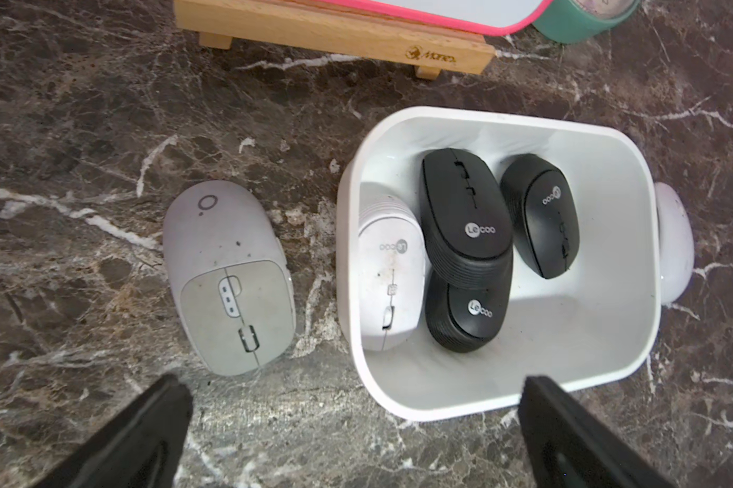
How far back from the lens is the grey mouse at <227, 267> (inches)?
7.4
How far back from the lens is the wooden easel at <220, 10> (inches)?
6.9
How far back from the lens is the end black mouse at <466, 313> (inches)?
9.6
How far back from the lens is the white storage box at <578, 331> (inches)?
11.5
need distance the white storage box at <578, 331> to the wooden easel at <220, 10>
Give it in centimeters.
33.8
